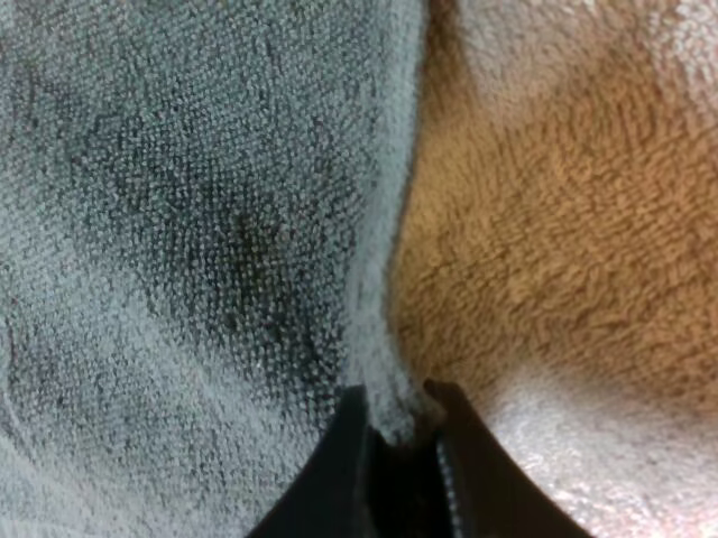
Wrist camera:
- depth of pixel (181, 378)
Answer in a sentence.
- Along the camera's viewing axis, pixel (181, 378) is 15.6 cm out.
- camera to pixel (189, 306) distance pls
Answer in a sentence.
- The photo places pixel (189, 306) at a depth of 15.1 cm.
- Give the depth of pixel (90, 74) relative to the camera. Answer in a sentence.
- Looking through the camera, pixel (90, 74) is about 15.3 cm away.
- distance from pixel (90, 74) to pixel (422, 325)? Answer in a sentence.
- Pixel (90, 74) and pixel (422, 325) sit about 9.3 cm from each other.
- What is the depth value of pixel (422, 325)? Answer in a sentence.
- Pixel (422, 325) is at a depth of 15.6 cm.
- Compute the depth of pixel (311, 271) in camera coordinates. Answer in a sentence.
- In this image, the depth of pixel (311, 271) is roughly 14.0 cm.
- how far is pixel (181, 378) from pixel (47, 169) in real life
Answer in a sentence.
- Pixel (47, 169) and pixel (181, 378) are 5.8 cm apart.
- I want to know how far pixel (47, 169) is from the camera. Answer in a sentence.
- The estimated depth of pixel (47, 169) from the camera is 16.1 cm.
